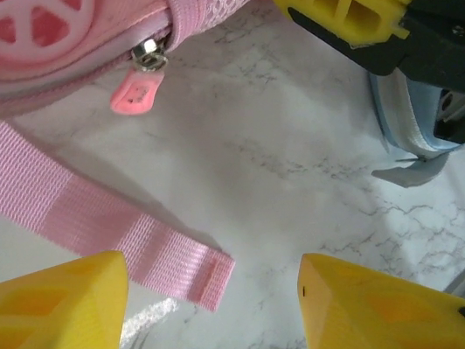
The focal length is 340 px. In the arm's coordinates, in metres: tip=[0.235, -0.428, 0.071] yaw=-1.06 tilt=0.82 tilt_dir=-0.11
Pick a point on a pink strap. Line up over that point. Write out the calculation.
Pink strap: at (142, 247)
Going straight down, the gripper lands at: (143, 247)
Error right in the image ≈ 0.000 m
Error up in the image ≈ -0.001 m
Image right, in the arm's axes = (cos(yaw), sin(yaw)) = (cos(-1.06), sin(-1.06)) = (0.489, -0.872)
Image up, in the arm's axes = (-sin(yaw), cos(yaw)) = (0.872, 0.489)
Move = error right × image right + error up × image up = 0.000 × (0.489, -0.872) + (-0.001) × (0.872, 0.489) = (-0.001, 0.000) m
Target = tip + move = (0.235, -0.428) + (-0.001, 0.000) = (0.234, -0.428) m
Distance to move = √((-0.001)² + 0.000²) = 0.001 m
Lined up before moving (within 0.02 m)? 0.001 < 0.02, so yes
